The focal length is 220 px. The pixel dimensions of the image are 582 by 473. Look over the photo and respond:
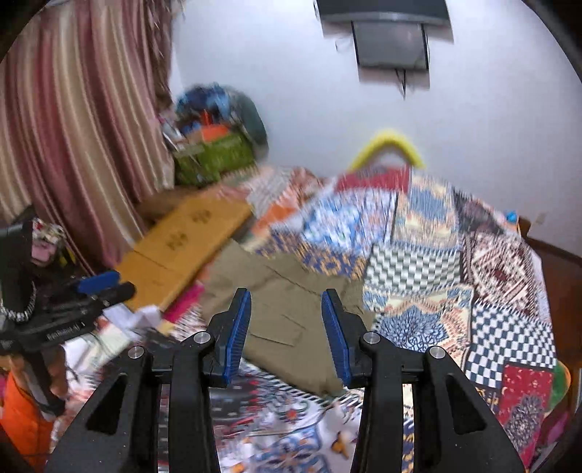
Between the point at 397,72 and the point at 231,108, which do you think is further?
the point at 231,108

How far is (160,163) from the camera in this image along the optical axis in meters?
1.40

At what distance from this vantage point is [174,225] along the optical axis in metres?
0.76

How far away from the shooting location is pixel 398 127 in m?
1.08

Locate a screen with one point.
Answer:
(389, 40)

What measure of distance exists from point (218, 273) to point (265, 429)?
29.3 cm

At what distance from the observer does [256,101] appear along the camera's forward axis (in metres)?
1.37

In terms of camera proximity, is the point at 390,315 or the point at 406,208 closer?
the point at 390,315

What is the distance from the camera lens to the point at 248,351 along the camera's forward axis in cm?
30.3

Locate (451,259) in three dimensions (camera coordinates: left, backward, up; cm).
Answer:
(-34.4, -36.6, -3.8)

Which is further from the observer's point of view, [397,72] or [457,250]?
[397,72]

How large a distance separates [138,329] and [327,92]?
144.7 cm

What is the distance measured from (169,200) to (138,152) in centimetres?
65.0

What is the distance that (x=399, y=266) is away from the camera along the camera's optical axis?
43.0 centimetres

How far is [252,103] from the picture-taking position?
4.384 ft

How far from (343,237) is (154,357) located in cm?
48.2

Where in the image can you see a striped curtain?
(73, 127)

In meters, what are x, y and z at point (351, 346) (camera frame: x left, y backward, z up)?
(-0.025, -0.075, -0.039)

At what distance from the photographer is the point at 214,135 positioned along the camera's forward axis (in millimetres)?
1302
